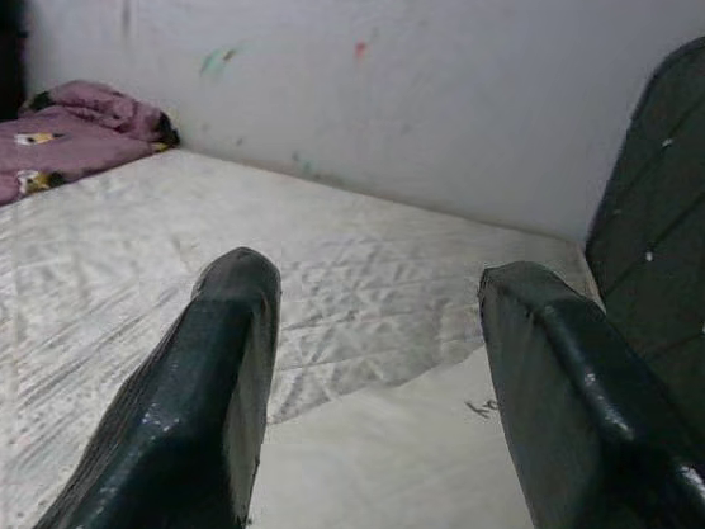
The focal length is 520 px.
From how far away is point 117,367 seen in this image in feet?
2.37

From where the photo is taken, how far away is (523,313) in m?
0.08

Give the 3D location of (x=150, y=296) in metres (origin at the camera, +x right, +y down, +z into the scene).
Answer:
(-0.350, 0.055, 0.883)

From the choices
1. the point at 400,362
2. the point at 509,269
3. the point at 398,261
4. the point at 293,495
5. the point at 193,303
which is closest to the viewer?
the point at 193,303

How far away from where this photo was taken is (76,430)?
616 millimetres

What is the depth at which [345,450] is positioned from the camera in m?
0.46

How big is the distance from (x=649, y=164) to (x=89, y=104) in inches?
61.29

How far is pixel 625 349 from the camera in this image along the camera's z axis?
0.07 m

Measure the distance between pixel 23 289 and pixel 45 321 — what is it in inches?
4.32

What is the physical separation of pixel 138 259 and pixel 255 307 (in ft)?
3.27

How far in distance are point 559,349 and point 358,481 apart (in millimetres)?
393

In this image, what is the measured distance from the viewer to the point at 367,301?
984mm

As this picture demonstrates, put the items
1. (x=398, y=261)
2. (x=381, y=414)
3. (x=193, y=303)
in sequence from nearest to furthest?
(x=193, y=303)
(x=381, y=414)
(x=398, y=261)

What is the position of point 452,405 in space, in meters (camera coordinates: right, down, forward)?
(0.101, 0.143, 0.528)

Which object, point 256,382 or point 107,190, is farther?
point 107,190

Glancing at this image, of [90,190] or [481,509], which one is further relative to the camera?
[90,190]

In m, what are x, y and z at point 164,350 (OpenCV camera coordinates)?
(-0.024, 0.011, 0.065)

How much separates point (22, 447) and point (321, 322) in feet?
1.52

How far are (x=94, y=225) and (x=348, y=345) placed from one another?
630 mm

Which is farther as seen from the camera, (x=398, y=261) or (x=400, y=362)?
(x=398, y=261)

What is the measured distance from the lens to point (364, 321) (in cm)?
92.2

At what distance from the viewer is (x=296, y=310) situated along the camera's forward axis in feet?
3.02

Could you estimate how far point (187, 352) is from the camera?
63 millimetres
